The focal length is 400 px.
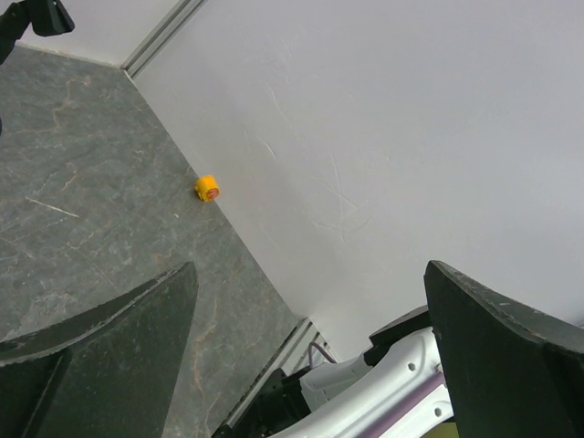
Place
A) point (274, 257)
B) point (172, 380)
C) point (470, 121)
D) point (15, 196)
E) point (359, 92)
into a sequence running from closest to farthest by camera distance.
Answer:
point (172, 380)
point (15, 196)
point (470, 121)
point (359, 92)
point (274, 257)

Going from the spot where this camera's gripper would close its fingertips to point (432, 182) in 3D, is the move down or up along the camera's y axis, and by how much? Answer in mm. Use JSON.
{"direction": "up", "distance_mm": 93}

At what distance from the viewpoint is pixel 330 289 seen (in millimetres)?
899

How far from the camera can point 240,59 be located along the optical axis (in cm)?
87.6

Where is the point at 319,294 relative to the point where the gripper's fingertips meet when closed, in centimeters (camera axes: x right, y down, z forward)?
(5.8, 15.5, 76.2)

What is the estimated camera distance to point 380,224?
833 millimetres

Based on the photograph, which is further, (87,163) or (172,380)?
(87,163)

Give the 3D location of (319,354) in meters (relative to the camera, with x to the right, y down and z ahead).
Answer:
(0.064, 0.305, 0.884)

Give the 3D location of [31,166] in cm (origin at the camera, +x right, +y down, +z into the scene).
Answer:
(-37.0, -7.5, 58.1)

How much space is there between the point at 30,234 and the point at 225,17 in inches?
23.89

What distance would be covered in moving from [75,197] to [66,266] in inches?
4.90

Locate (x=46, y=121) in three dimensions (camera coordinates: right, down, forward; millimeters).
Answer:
(-391, -155, 651)

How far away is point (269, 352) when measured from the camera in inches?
29.89

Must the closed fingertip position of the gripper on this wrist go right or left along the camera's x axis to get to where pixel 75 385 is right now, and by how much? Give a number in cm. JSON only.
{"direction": "left", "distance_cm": 4.7}

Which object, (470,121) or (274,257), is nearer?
(470,121)

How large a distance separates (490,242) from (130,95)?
2.692ft

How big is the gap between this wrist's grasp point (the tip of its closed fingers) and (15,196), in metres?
0.535

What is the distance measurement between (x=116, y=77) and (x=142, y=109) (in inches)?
3.39

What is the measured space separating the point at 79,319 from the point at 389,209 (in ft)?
2.527

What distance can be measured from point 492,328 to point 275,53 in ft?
2.788

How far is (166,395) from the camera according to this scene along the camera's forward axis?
0.394ft

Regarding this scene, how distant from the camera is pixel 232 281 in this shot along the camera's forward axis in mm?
792

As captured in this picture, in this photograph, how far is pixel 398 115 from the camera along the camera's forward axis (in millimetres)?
779

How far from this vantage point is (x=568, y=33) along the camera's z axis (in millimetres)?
653

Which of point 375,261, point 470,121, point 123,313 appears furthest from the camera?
point 375,261

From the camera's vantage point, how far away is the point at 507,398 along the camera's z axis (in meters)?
0.083

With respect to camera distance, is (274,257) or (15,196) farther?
(274,257)
